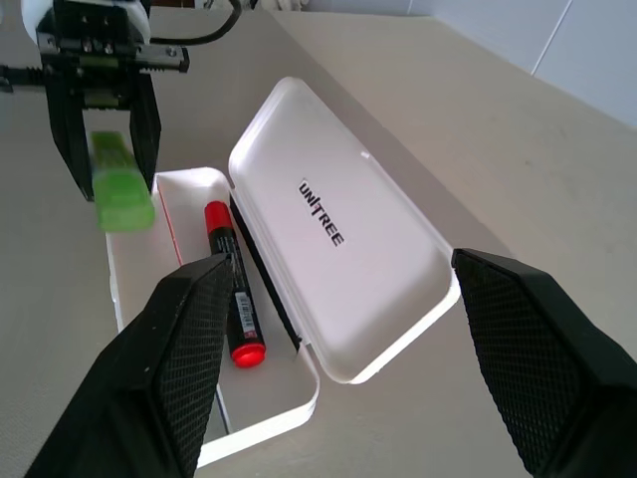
measured depth of the spot at pixel (249, 144) (cm) ... 30
dist the spot at pixel (565, 381) to the spot at pixel (249, 144) (cm) ... 27
measured distance the spot at pixel (492, 121) to the spot at pixel (559, 58) (cm) ... 23
distance camera to the spot at pixel (492, 121) (cm) ... 51
extra depth of the spot at pixel (559, 58) over the spot at pixel (330, 83) (cm) ... 9
lens-to-spot at pixel (242, 339) distance (cm) ... 22
